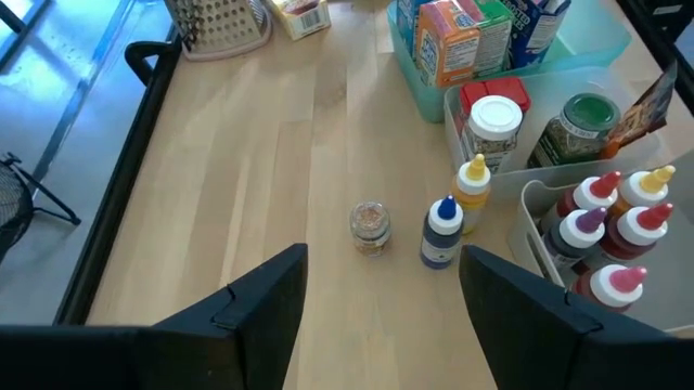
<question>If x were measured rightward from the left edge, which of the yellow bottle at pixel x=471, y=189 and the image centre would have the higher x, the centre or the object?</question>
<answer>the object</answer>
<question>Suppose two copies of the yellow bottle at pixel x=471, y=189 slid sideways at the same speed in opposite directions. Which way, right or left, is the one that exits the photo first going?</question>
<answer>right</answer>
<question>The white-capped jar at pixel x=488, y=137 would linger in the frame longest under a pan in which direction, right or left?</question>
<answer>right</answer>
